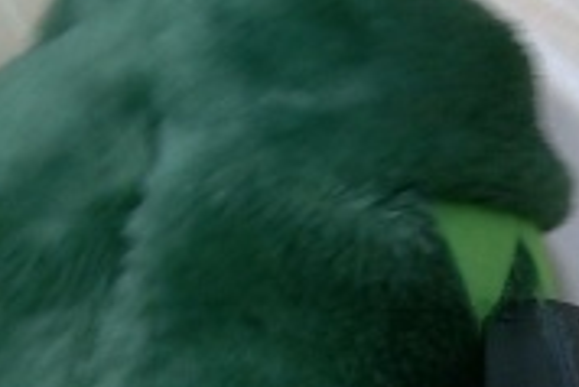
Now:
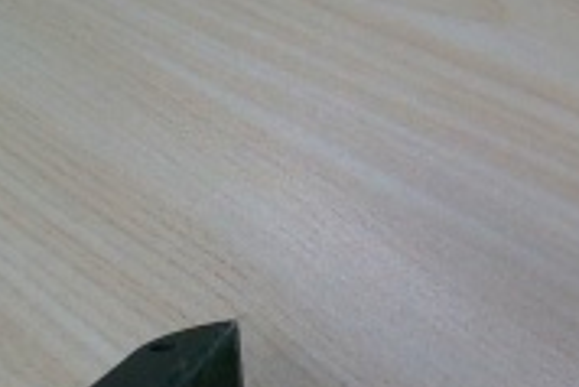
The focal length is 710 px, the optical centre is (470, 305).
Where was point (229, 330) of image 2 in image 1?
on the gripper
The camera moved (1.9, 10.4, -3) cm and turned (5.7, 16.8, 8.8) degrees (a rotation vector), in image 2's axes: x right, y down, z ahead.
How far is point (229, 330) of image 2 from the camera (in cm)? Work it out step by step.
In image 1: it moves with the camera, so can't triangulate
Estimated depth ~ 8.3 cm
